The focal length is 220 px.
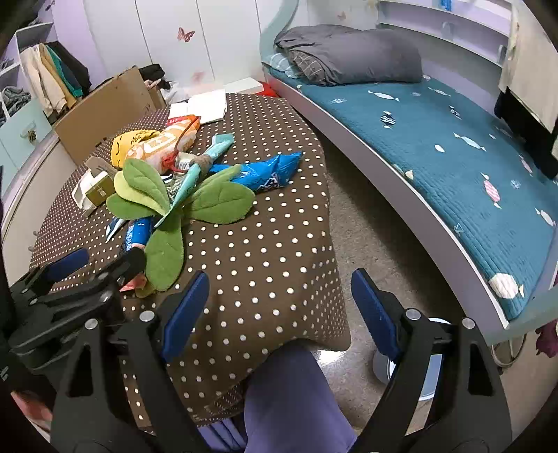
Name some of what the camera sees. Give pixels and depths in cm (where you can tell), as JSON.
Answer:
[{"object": "small bin", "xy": [429, 380]}, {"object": "blue packet", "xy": [269, 174], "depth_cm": 17.6}, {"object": "bed", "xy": [453, 157], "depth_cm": 56.5}]

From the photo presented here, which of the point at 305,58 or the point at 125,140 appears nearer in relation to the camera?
the point at 125,140

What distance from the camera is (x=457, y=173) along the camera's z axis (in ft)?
1.706

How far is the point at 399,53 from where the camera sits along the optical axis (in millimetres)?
879

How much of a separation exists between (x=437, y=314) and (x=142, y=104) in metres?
1.590

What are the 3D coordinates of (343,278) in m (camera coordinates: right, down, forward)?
(0.253, 0.260, 0.817)

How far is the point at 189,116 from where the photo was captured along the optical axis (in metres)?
0.271

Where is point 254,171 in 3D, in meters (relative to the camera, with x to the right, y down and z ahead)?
(-0.023, -0.037, 0.180)

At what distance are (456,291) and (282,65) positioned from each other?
1511mm

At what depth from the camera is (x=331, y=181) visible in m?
1.136

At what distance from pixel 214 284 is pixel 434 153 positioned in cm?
77.6

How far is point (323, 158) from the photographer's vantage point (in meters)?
0.210

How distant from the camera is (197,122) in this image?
0.278 metres

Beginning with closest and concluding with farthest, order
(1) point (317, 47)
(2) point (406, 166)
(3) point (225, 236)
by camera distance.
1. (3) point (225, 236)
2. (2) point (406, 166)
3. (1) point (317, 47)

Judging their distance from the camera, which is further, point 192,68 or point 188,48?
point 192,68

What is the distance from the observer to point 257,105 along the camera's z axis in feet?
0.997

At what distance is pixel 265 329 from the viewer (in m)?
0.119

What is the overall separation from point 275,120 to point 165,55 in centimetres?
143.6
